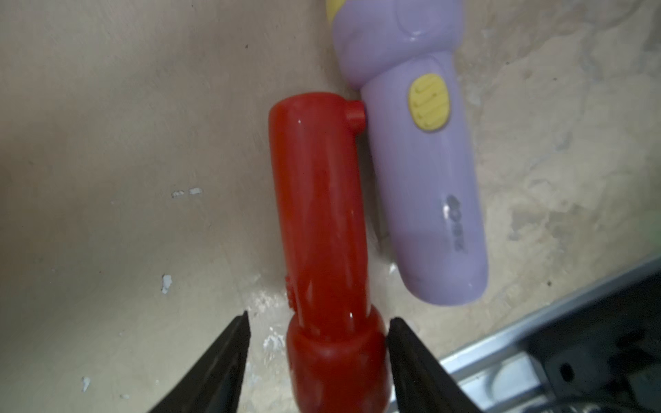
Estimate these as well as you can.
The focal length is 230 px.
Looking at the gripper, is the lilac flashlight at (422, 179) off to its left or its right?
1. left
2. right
2. right
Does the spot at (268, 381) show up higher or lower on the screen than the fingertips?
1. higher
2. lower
2. lower
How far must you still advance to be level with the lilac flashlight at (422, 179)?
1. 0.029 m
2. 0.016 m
2. 0.016 m
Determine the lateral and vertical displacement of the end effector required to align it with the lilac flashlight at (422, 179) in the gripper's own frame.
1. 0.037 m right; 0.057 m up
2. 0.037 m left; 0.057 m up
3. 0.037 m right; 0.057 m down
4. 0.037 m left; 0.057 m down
1. 0.037 m right; 0.057 m up
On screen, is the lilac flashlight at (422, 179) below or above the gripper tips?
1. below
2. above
2. above
